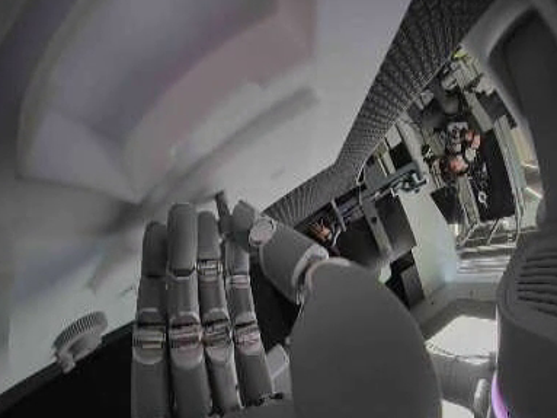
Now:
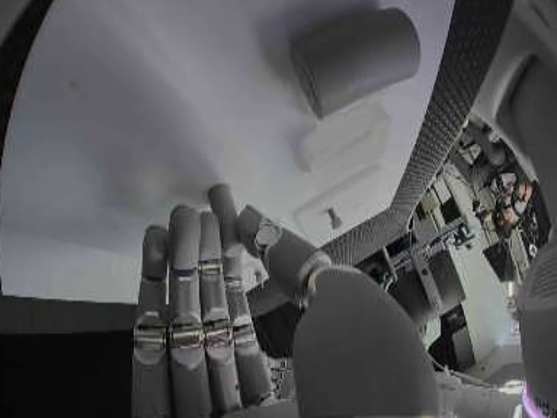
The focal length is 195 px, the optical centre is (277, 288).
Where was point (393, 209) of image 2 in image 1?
[341, 162]
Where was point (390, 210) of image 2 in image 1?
[338, 164]
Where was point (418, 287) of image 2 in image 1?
[367, 236]
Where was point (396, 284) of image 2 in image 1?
[345, 233]
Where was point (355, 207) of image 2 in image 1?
[278, 174]
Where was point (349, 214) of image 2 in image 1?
[270, 185]
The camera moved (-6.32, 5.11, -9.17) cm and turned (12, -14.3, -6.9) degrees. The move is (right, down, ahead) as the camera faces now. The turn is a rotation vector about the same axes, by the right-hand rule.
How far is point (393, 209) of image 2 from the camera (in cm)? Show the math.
Same point in image 1: (341, 162)
Lens distortion: too large to triangulate
Depth by eye ≈ 34.9 cm
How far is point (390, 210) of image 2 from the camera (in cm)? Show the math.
Same point in image 1: (338, 164)
Lens distortion: too large to triangulate
Depth by eye ≈ 34.9 cm
